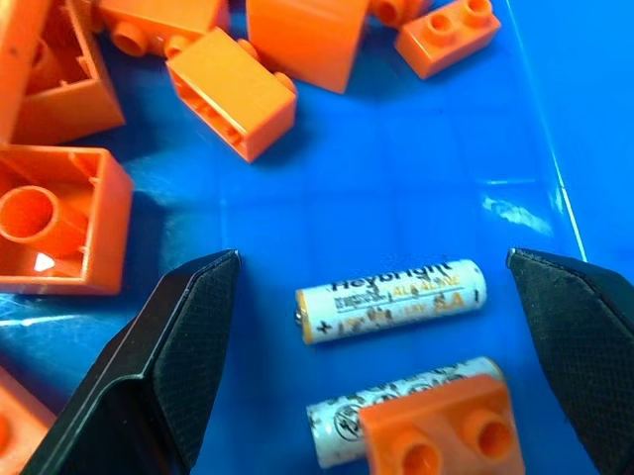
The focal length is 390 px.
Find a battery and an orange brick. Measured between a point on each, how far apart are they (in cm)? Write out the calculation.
Battery: pixel (335, 311), depth: about 9.2 cm
Orange brick: pixel (248, 103), depth: about 10.1 cm
Difference across the image: about 5.6 cm
Depth difference = 10.1 - 9.2 = 0.9 cm
Straight-line distance = sqrt(difference across the image^2 + depth difference^2) = sqrt(5.6^2 + 0.9^2) = 5.7 cm
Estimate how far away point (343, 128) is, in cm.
11.9
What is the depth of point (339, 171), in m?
0.114
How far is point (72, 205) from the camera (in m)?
0.093
